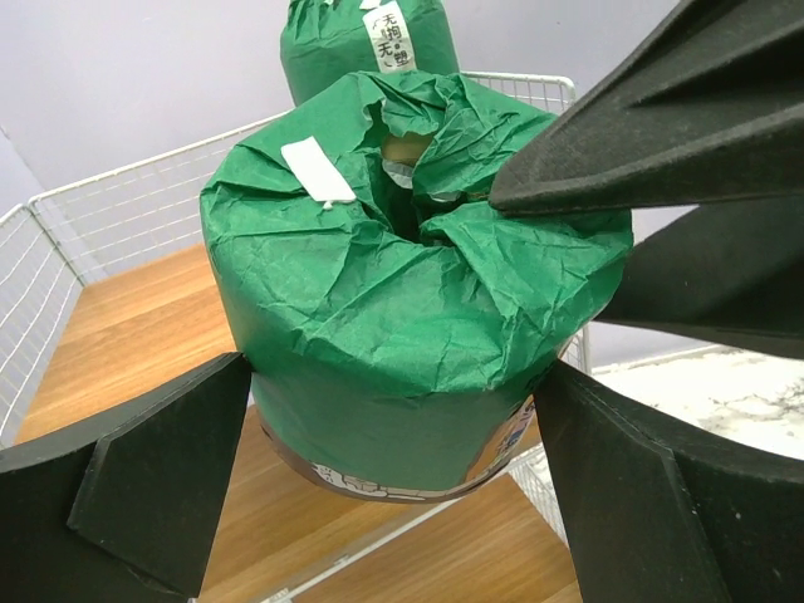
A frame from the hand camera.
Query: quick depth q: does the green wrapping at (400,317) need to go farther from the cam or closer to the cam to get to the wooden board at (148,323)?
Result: farther
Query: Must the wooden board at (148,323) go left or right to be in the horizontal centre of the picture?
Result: right
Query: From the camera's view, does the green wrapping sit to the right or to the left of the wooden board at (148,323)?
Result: right
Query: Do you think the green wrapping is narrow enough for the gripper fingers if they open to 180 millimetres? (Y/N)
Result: Y
